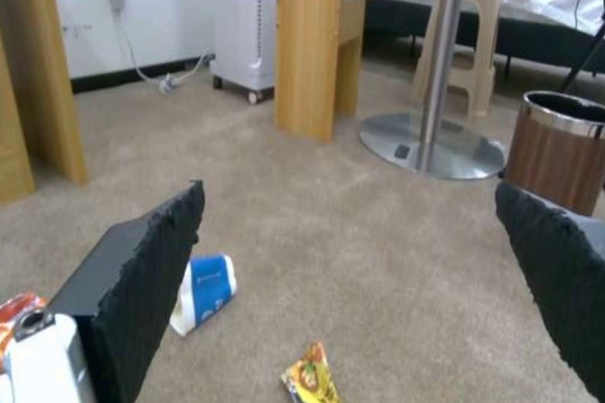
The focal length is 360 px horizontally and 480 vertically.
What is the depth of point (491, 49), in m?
1.673
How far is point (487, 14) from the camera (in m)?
1.647
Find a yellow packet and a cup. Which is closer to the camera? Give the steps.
Yellow packet: at (312, 384), depth ≈ 52.9 cm
Cup: at (204, 291), depth ≈ 61.6 cm
Depths: 52.9 < 61.6
Answer: yellow packet
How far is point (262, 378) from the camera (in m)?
0.554
